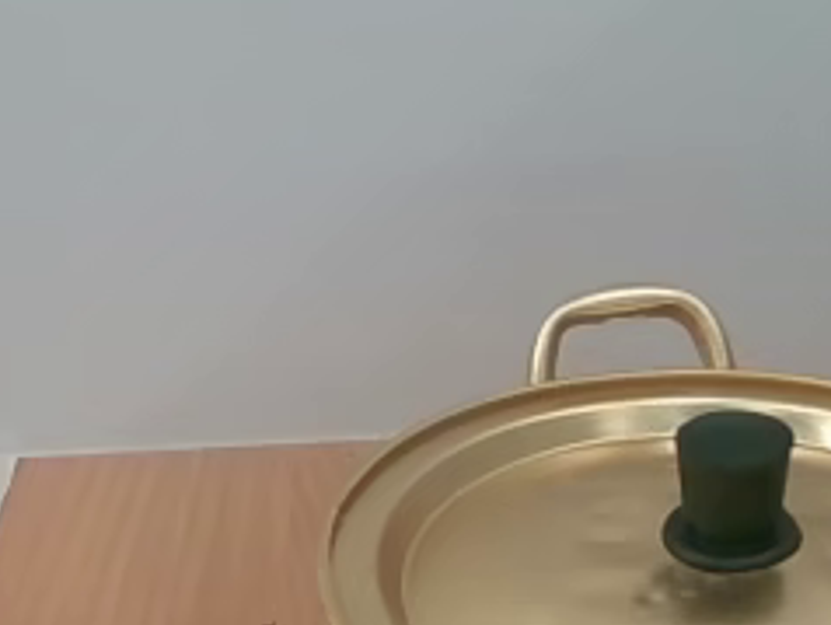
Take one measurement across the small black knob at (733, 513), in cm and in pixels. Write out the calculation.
Physical span ≈ 3.2 cm
Opposite edges: (733, 410), (733, 570)
Span in the image = 570 − 410 = 160 px
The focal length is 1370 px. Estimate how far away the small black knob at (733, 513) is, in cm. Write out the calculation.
Distance = focal length × physical span ÷ span in the image = 1370 × 3.2 ÷ 160 = 27.4 cm
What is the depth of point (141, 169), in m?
0.449
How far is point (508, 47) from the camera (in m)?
0.425
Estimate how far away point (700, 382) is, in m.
0.348
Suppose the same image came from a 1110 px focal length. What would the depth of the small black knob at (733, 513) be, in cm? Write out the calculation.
Distance = focal length × physical span ÷ span in the image = 1110 × 3.2 ÷ 160 = 22.2 cm
